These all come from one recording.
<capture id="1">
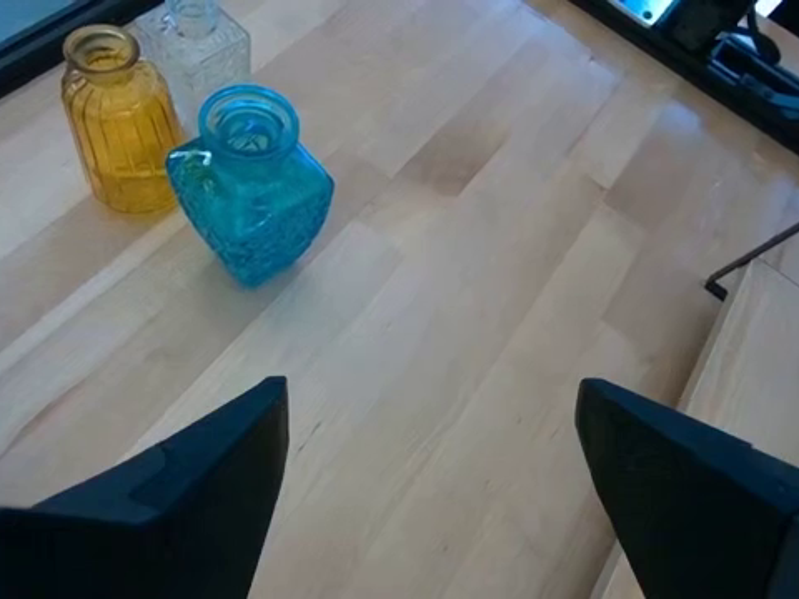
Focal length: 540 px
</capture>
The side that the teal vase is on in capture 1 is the left.
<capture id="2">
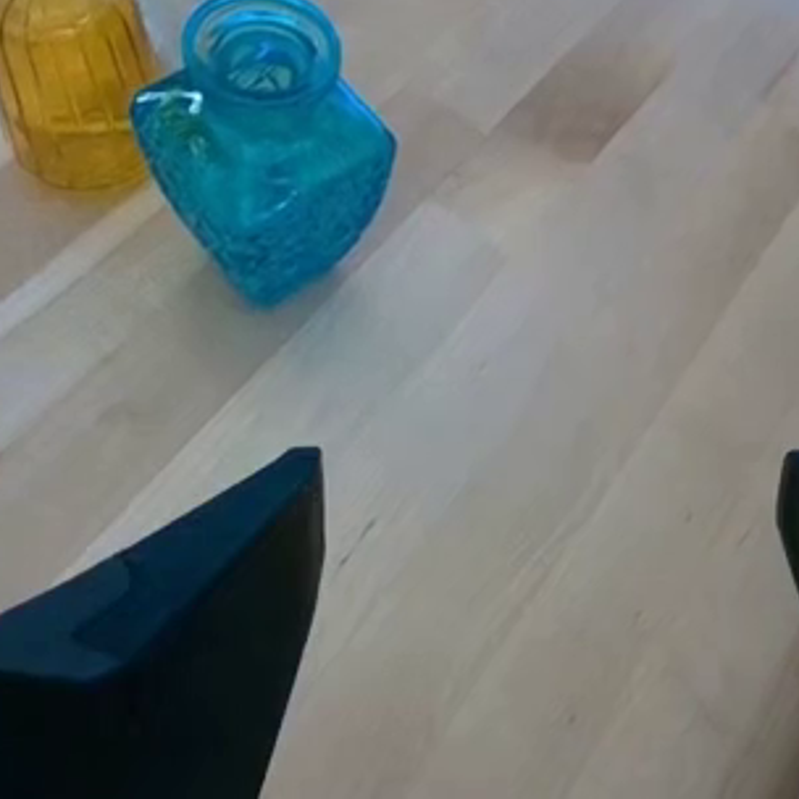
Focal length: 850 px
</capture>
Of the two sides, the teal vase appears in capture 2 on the left.
